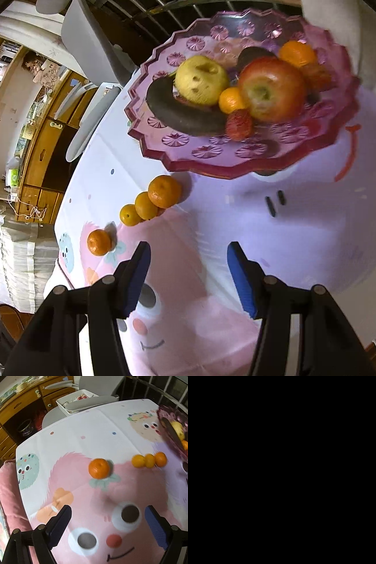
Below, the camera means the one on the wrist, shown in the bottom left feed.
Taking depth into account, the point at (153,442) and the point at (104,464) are one hundred eighty-three millimetres apart.
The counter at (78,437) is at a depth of two hundred eighty-one millimetres.
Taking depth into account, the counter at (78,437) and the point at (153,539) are three hundred thirty-four millimetres apart.
